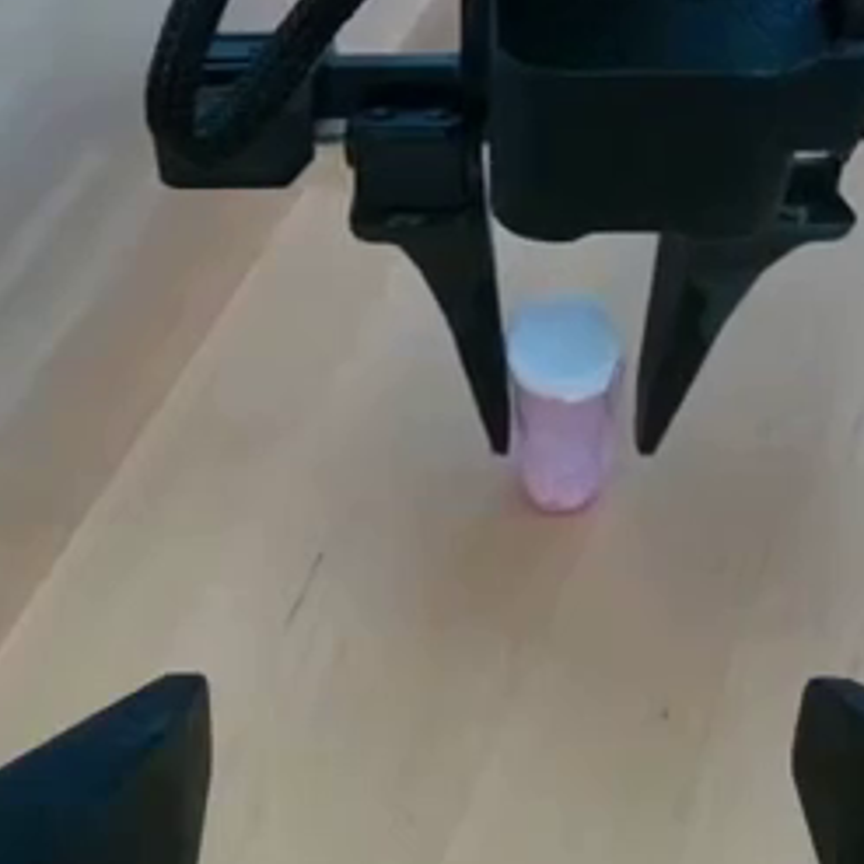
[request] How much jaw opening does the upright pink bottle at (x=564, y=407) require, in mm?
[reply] 25 mm
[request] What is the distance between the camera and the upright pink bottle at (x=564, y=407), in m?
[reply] 0.269 m
